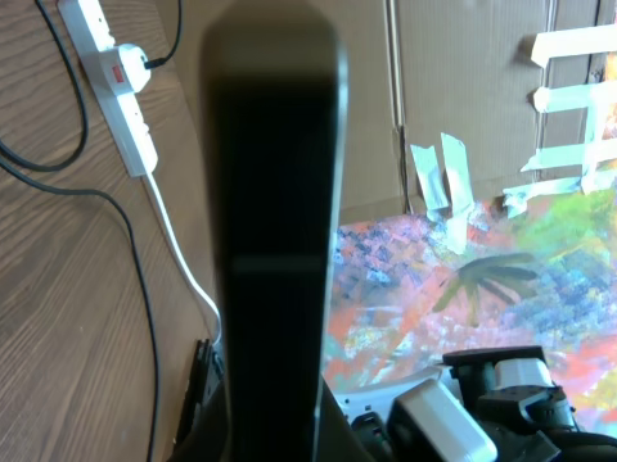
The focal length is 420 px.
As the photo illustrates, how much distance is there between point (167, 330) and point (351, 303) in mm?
718

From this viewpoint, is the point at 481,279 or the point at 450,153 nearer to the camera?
the point at 450,153

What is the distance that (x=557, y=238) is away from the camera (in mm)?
1140

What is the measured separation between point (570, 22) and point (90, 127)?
916 millimetres

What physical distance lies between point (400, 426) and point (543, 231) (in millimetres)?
1084

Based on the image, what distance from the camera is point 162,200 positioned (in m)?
0.613

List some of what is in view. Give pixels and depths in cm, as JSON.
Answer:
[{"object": "bright painted sheet", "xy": [536, 295], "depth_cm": 123.9}, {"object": "plain cardboard backdrop", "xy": [485, 103], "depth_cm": 93.1}]

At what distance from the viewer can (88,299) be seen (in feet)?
1.228

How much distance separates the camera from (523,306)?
4.118 ft

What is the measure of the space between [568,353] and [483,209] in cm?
65.0

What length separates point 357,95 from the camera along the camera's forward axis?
0.904 m

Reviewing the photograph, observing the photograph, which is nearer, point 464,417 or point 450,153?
point 464,417

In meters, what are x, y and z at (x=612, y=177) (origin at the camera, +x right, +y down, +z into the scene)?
(0.736, -0.130, 1.058)

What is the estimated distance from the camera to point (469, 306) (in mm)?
1237

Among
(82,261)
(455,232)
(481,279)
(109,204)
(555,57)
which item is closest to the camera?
(82,261)

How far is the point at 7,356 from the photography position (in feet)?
0.877

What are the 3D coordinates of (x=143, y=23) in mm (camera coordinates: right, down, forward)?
(-274, -344, 670)

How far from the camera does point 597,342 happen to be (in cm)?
134.3
